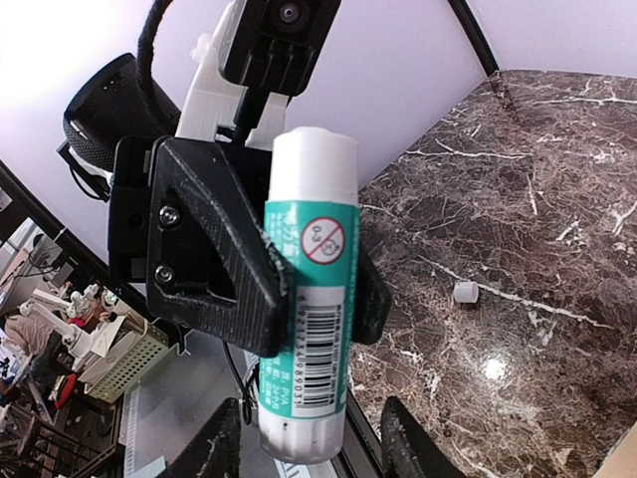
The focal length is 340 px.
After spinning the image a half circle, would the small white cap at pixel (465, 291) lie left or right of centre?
left
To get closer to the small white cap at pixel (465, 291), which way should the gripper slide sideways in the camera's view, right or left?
right
